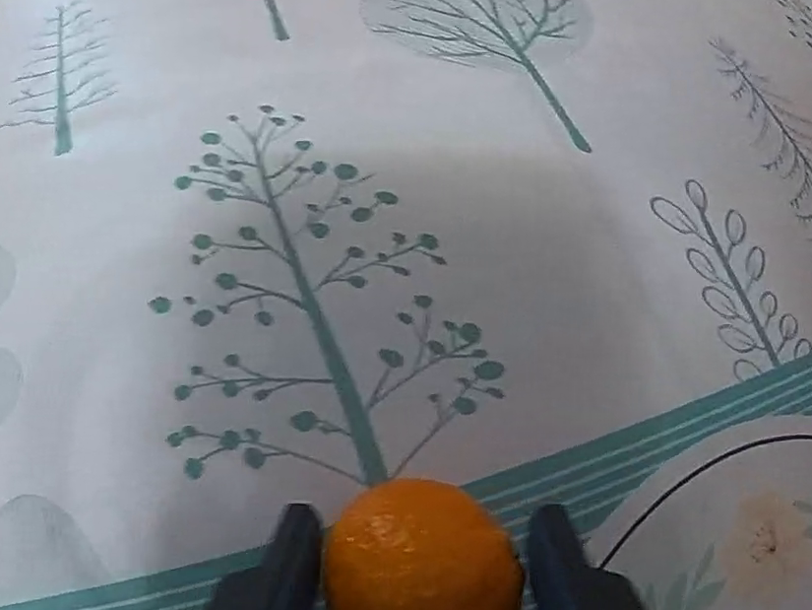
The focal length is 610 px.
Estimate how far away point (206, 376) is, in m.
0.145
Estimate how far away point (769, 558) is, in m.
0.146
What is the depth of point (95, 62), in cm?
17.9
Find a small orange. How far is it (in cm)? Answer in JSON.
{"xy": [422, 581], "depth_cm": 9.9}
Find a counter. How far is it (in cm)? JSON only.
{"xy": [322, 97], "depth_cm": 18.1}
